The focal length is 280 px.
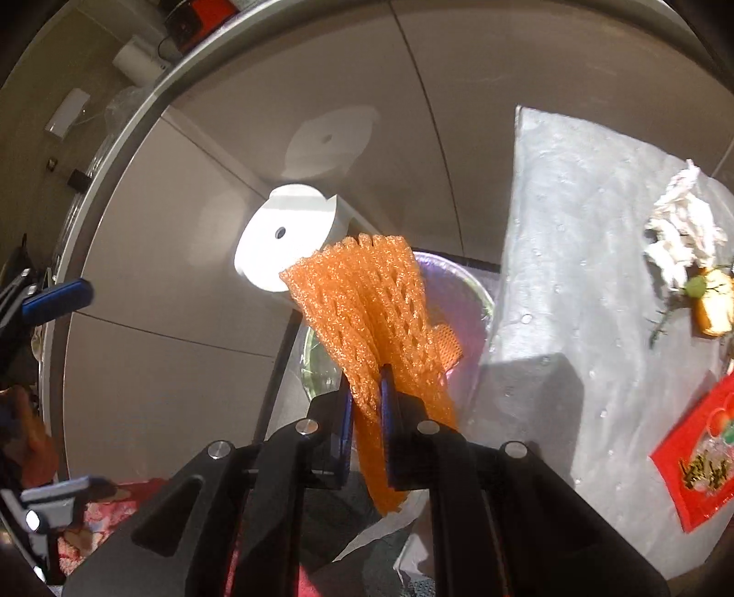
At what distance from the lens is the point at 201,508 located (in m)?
0.04

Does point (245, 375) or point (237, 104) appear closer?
point (237, 104)

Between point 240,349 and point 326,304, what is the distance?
32.07 inches

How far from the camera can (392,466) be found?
70 millimetres

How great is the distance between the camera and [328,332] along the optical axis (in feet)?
0.34

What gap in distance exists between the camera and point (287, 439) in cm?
7.2

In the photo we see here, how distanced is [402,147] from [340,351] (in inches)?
17.39

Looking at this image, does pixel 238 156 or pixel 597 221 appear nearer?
pixel 597 221

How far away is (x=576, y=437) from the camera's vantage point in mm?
117

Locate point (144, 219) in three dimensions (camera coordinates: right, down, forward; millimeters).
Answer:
(-478, -177, 452)

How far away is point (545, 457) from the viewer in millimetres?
122

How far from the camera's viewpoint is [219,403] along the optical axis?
2.520 ft

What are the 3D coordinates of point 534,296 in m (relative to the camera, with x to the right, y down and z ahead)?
(0.102, -0.003, 0.151)

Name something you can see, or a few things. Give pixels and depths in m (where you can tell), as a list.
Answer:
- red packet (702,455)
- silver-covered table (574,239): 0.147 m
- orange foam net (367,294)

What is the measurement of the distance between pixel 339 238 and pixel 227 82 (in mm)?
414

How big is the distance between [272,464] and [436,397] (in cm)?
8.1

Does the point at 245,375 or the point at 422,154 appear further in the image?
the point at 245,375

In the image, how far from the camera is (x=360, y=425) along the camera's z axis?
10.7cm
